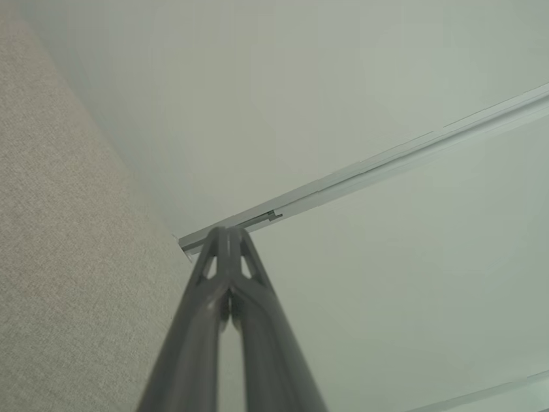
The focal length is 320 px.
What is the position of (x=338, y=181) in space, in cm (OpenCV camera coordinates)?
(14.9, -5.9, 77.8)

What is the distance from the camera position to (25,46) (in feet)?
0.949

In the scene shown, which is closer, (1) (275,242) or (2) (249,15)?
(2) (249,15)

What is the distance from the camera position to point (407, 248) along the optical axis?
889 mm

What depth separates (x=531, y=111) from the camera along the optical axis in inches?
29.24

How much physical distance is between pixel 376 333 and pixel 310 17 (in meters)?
0.886

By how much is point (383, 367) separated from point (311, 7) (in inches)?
42.15

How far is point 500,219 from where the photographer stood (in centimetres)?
88.2

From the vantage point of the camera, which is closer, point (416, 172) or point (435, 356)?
point (416, 172)

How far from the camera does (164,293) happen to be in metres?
0.342

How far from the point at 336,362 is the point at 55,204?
1038 millimetres

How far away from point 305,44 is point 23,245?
0.603 metres

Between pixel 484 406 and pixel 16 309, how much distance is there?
1.602 m

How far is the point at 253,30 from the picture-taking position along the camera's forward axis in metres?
0.608

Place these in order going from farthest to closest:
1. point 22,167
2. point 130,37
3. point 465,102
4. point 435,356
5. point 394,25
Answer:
point 435,356
point 465,102
point 394,25
point 130,37
point 22,167

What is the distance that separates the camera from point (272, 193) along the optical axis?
2.517ft

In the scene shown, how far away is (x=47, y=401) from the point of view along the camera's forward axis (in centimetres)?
16.5

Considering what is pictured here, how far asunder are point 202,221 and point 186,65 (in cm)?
35.3

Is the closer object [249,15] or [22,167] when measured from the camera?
[22,167]

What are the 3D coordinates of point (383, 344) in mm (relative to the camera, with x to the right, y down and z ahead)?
(343, 439, 1039)

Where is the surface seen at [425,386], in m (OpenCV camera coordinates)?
(0.527, 0.635, 1.152)

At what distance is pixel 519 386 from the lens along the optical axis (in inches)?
48.19

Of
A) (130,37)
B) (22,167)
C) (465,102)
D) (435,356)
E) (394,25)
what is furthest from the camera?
(435,356)
